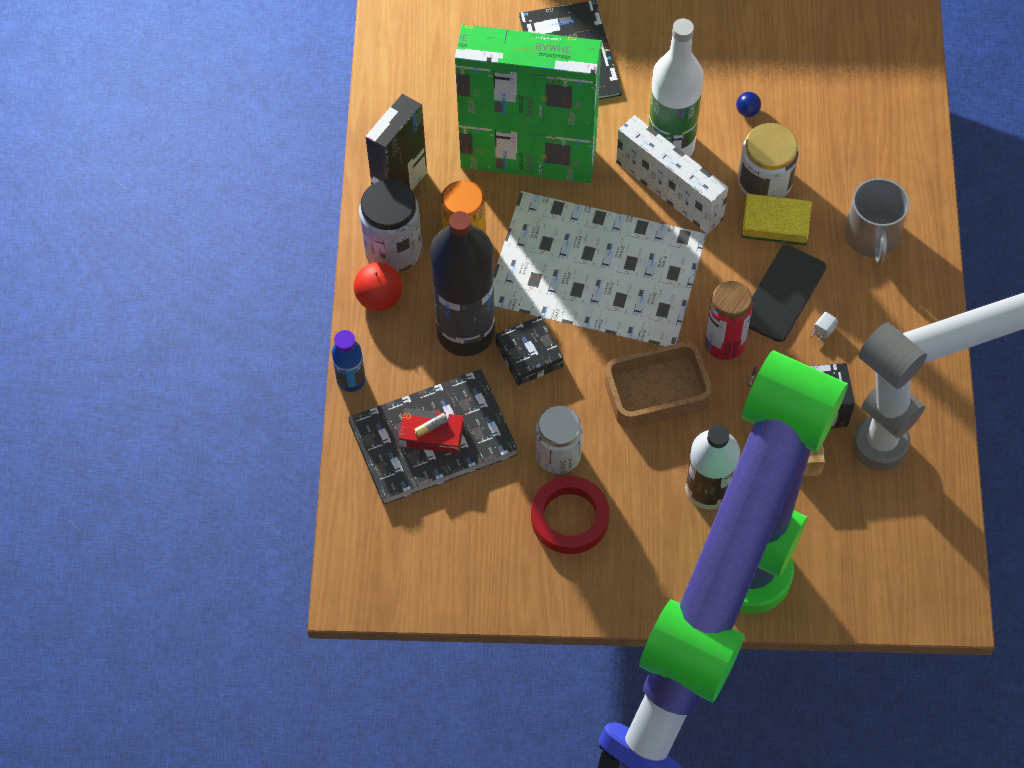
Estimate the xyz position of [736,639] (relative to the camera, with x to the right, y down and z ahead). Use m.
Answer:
(0.266, 0.303, 2.463)

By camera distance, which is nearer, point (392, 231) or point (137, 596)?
point (392, 231)

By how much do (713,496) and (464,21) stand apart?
950 millimetres

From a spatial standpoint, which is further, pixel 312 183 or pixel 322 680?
pixel 312 183

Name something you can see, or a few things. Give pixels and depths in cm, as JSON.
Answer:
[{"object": "jar", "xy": [558, 439], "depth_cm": 293.0}, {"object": "bottle", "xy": [711, 467], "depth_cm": 287.7}]

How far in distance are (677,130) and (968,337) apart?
64.9cm

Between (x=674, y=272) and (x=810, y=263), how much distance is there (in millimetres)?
208

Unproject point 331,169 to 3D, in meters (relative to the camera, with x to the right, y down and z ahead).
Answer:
(-0.356, -0.422, 4.089)

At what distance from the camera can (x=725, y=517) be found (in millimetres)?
2468

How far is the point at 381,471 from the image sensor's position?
300.0cm

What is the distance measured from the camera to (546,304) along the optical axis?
10.331ft

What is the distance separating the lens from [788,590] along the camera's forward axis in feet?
9.558

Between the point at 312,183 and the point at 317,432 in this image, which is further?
the point at 312,183

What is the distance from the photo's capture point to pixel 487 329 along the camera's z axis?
3068 mm

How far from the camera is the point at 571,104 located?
10.075ft

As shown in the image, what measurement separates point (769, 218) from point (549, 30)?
0.502m

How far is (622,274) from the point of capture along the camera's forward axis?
3173 millimetres

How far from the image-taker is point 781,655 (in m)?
3.612
